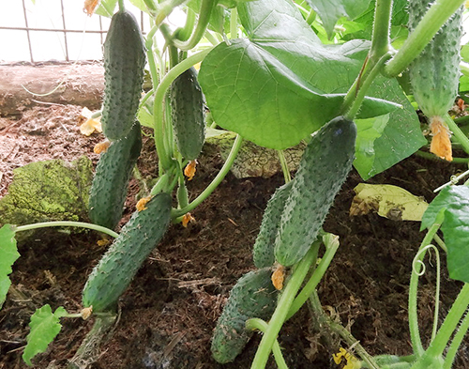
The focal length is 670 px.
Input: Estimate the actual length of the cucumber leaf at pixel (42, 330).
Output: ~4.9 cm
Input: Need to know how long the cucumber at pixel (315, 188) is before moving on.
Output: ~10.7 cm
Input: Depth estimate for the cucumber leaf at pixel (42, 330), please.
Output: ~50.4 cm
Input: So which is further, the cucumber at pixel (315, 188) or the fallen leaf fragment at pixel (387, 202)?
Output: the fallen leaf fragment
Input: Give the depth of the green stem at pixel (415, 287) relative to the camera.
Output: ~50.8 cm
